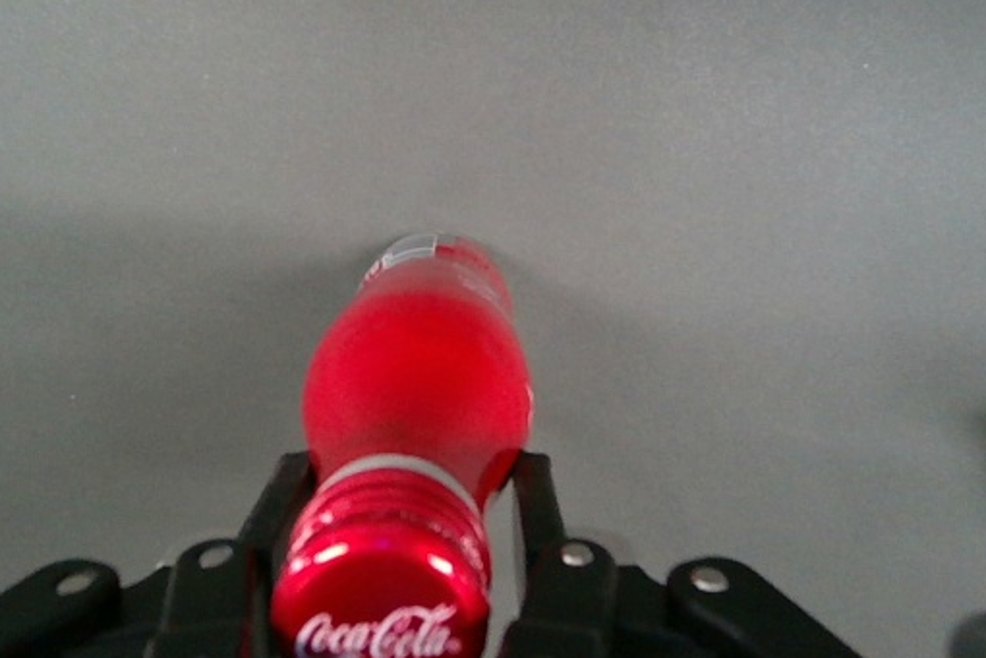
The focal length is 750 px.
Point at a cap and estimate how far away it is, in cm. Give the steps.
Pixel: (381, 595)
Opposite edges: (277, 583), (488, 583)
Size in the image = 488 - 277 = 211 px
Real size ≈ 2.9 cm
Depth = focal length × real size / size in the image = 750 × 2.9 / 211 = 10.3 cm
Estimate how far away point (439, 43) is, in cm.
26.3
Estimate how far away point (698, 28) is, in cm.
26.4
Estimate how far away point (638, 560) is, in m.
0.29
